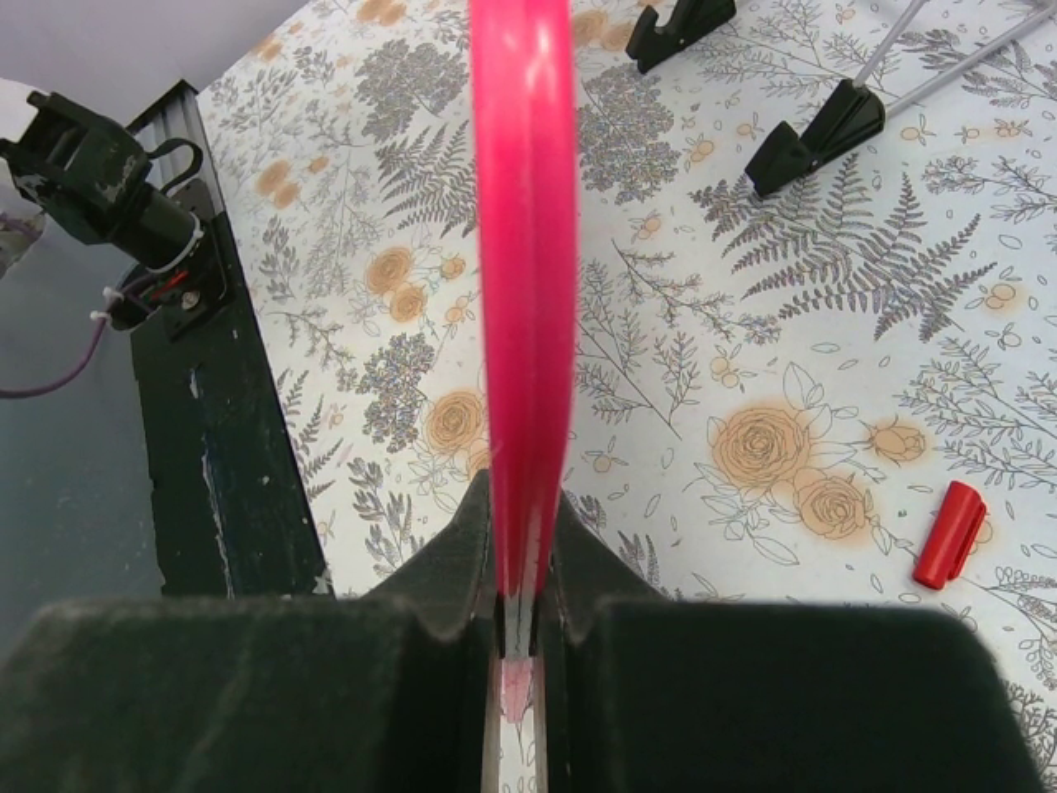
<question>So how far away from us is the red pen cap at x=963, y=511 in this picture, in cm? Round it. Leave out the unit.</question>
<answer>25</answer>
